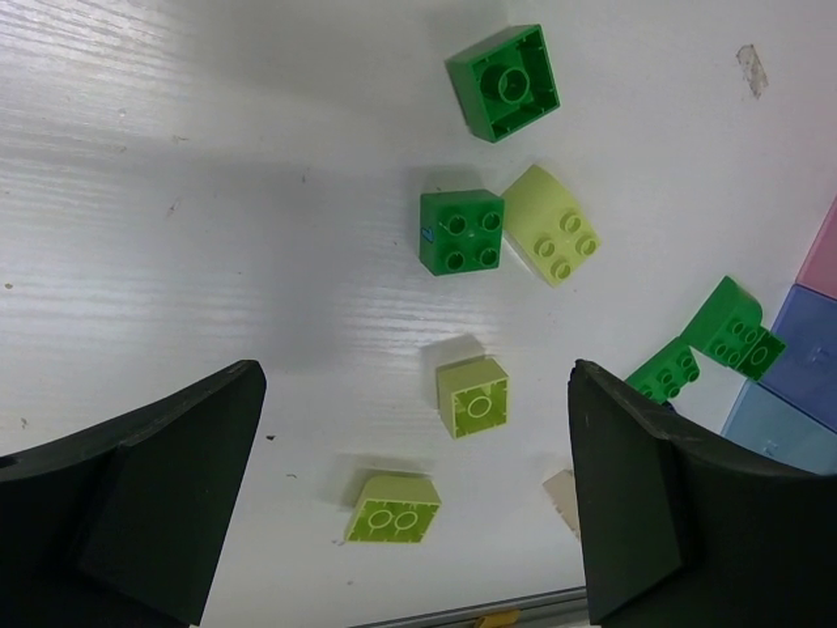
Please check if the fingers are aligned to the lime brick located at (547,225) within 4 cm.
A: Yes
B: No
B
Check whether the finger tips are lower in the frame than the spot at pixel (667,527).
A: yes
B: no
B
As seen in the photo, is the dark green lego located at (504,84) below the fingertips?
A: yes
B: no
B
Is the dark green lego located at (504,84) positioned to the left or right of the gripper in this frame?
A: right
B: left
A
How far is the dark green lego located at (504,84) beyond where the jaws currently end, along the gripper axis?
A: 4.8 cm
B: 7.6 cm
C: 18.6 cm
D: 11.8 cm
D
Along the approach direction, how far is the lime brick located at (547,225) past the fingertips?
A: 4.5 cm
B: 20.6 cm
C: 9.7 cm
C
